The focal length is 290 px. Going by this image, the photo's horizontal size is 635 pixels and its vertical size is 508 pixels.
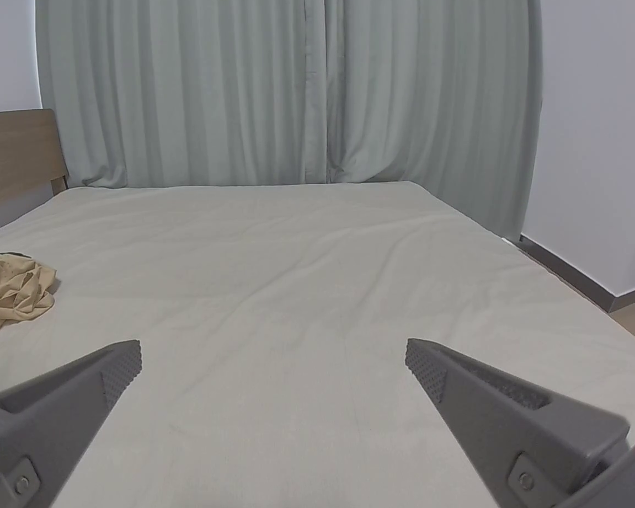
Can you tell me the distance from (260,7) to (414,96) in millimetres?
871

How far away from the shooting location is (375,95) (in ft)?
4.10

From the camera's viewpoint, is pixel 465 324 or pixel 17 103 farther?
pixel 17 103

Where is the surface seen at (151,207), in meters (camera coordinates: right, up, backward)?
(-0.682, 0.178, -1.046)

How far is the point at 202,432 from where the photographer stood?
33.0cm

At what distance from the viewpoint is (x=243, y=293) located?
59.7 centimetres

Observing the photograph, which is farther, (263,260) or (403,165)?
(403,165)

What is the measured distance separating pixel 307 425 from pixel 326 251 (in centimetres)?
48.9

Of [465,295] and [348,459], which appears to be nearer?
[348,459]

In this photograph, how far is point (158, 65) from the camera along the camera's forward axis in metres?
1.03

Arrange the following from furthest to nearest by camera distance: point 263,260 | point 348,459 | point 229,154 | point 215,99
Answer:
point 229,154 → point 215,99 → point 263,260 → point 348,459

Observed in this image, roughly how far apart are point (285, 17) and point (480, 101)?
109.7cm

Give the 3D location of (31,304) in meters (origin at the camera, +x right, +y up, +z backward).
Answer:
(-0.596, -0.139, -0.432)

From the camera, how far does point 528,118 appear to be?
4.418 ft

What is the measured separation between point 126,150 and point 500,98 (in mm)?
2044

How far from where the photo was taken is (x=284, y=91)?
1.23 m

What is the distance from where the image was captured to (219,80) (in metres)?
1.14

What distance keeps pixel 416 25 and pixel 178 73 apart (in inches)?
47.27

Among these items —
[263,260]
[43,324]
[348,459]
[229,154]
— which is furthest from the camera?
[229,154]

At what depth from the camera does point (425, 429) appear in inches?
13.83

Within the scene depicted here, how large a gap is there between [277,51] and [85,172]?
120.8 centimetres

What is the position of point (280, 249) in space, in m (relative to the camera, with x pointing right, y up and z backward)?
(-0.102, 0.013, -0.791)

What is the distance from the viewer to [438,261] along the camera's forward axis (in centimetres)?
75.1
